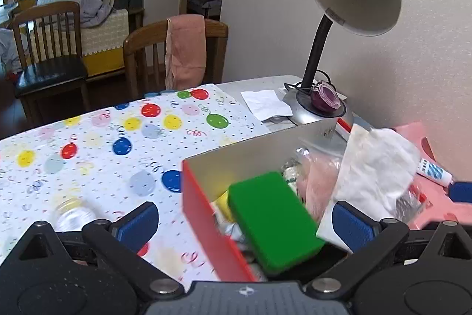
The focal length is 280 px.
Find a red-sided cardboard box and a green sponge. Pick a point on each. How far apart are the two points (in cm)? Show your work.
Red-sided cardboard box: pixel (208, 217), depth ≈ 29.3 cm
Green sponge: pixel (275, 220), depth ≈ 27.4 cm
Difference across the image ≈ 7.1 cm
Depth difference = 29.3 - 27.4 = 1.9 cm
Straight-line distance = √(difference across the image² + depth difference²) = √(7.1² + 1.9²) = 7.3 cm
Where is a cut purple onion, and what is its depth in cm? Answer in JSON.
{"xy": [326, 99], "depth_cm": 56.5}
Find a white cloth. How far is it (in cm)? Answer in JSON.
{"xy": [374, 173], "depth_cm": 27.3}
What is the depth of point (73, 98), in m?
1.638
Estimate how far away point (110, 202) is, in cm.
37.6
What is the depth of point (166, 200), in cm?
40.1
